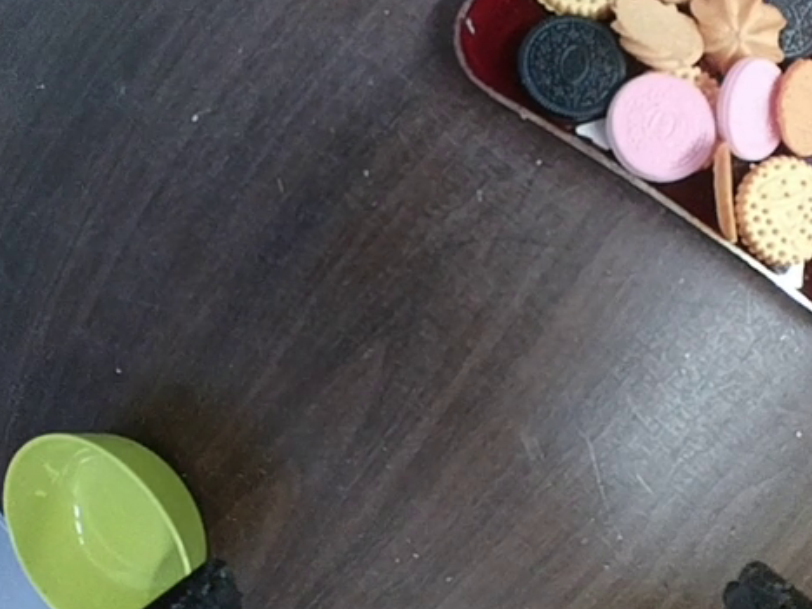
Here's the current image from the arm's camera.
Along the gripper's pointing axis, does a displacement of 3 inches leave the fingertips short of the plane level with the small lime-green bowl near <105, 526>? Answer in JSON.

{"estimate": true}

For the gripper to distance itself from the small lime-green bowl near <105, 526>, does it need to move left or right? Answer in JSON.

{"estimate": "right"}

